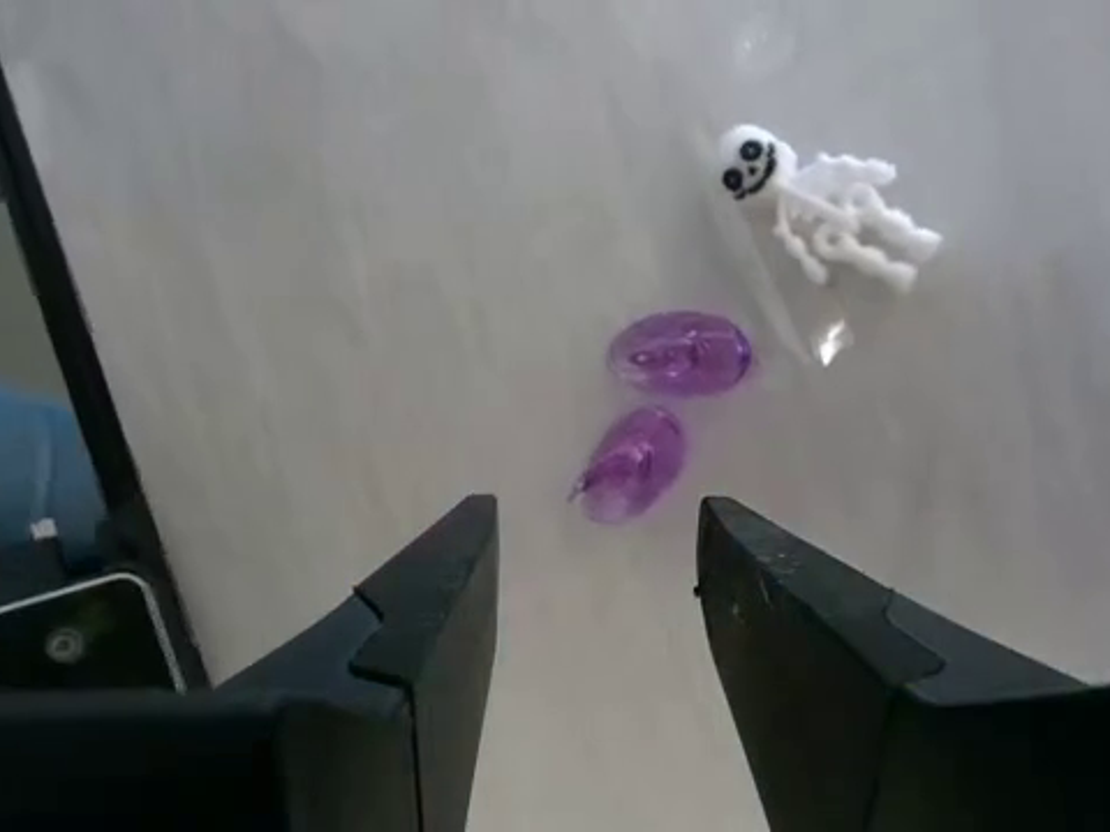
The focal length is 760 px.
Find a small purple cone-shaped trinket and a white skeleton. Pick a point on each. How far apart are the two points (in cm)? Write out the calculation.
Small purple cone-shaped trinket: at (637, 458), depth ≈ 13.2 cm
White skeleton: at (822, 195), depth ≈ 10.8 cm
Offset in the image plane ≈ 4.6 cm
Depth offset = 13.2 - 10.8 = 2.4 cm
Total distance = sqrt(offset in the image plane^2 + depth offset^2) = sqrt(4.6^2 + 2.4^2) = 5.2 cm
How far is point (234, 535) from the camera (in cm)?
18.1
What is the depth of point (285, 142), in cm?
16.5
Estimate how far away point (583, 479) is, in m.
0.137
